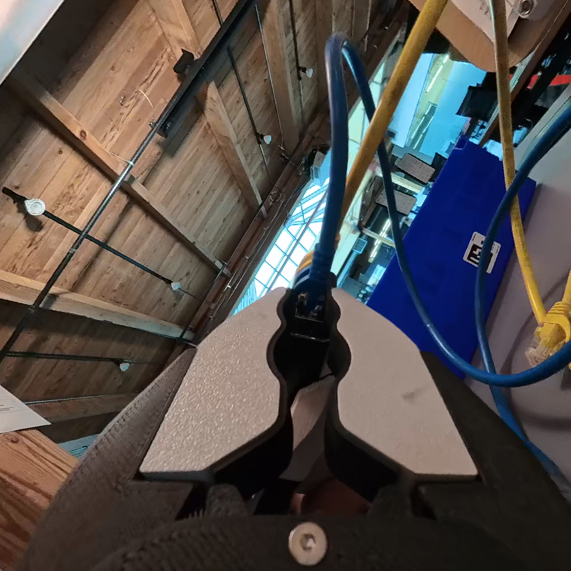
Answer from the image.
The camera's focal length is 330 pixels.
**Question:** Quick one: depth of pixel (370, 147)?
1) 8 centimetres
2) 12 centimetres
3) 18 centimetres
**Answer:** 2

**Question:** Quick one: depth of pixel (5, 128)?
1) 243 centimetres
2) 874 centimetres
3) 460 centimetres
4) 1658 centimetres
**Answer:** 1

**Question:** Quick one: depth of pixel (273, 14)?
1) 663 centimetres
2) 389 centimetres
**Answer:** 2

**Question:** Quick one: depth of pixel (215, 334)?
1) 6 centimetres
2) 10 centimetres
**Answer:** 2

